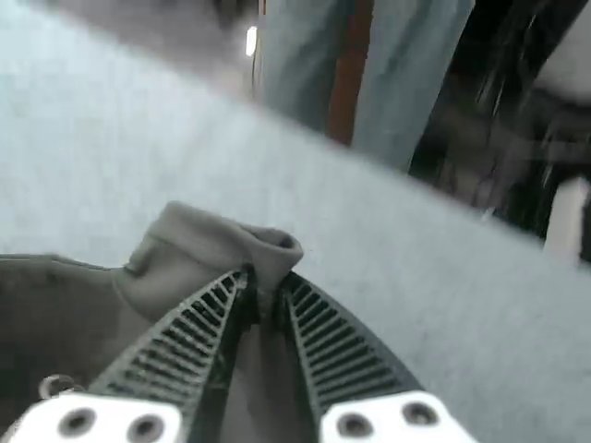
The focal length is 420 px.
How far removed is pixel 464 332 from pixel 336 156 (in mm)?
213

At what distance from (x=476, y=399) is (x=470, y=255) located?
0.128 metres

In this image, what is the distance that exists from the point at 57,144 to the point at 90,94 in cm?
7.7

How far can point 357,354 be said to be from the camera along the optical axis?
9.3cm

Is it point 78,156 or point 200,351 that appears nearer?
point 200,351

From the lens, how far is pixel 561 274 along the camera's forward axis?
0.388 metres

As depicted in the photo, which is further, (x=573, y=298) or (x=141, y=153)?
(x=141, y=153)

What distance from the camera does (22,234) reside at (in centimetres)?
39.2

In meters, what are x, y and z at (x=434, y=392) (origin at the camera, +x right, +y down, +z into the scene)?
(0.113, 0.138, 0.332)

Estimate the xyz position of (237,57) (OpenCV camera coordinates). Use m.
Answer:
(-0.203, -0.615, 1.623)

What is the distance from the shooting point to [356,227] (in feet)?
1.339

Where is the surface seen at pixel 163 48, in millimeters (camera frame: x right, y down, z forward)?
(-494, -659, 1647)

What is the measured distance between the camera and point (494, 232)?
1.348ft

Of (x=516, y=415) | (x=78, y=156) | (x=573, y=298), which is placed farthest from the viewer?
(x=78, y=156)

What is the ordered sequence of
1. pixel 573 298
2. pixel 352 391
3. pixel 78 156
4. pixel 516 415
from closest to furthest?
pixel 352 391 < pixel 516 415 < pixel 573 298 < pixel 78 156

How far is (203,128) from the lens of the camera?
1.531 feet

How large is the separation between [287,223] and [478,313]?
0.188 m

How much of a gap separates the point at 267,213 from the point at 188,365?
1.070ft

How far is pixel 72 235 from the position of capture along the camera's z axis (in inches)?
15.47

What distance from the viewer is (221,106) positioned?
0.485m

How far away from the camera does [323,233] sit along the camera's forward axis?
1.323 feet

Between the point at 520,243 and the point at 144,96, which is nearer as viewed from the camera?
the point at 520,243

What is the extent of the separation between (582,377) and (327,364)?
13.94 inches
